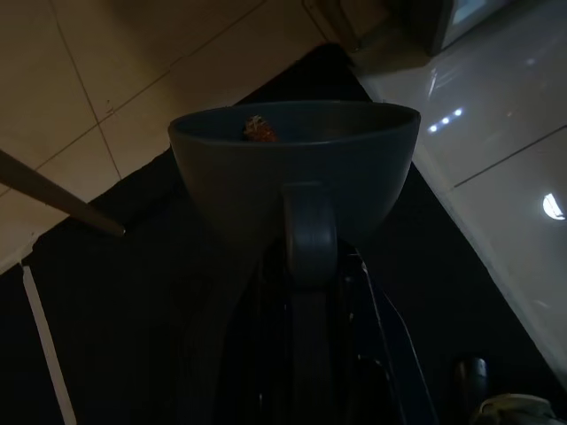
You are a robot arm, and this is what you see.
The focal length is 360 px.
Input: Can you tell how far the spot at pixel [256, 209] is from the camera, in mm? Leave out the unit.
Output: 106
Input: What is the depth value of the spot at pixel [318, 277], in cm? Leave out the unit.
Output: 8.1
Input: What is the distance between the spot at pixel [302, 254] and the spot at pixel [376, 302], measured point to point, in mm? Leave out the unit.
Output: 19
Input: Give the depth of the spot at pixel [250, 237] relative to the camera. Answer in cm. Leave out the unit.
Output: 11.3
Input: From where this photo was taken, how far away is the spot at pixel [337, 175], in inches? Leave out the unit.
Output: 3.8
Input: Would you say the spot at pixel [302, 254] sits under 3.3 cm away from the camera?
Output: no
